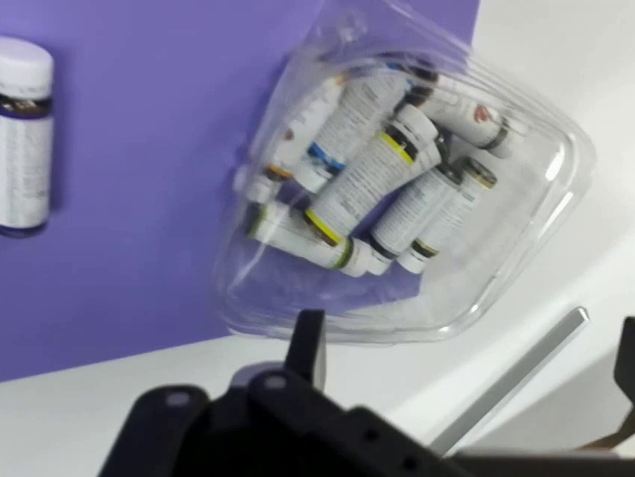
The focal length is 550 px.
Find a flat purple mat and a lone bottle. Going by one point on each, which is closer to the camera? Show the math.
Flat purple mat: pixel (139, 298), depth ≈ 31.6 cm
Lone bottle: pixel (16, 164), depth ≈ 21.8 cm
Comparison: 21.8 < 31.6
Answer: lone bottle
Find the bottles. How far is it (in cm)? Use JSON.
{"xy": [362, 179], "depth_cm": 26.6}
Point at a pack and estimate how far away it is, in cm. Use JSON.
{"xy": [511, 217], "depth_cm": 39.2}
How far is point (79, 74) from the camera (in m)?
0.23
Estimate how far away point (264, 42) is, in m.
0.25
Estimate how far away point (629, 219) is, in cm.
45.3
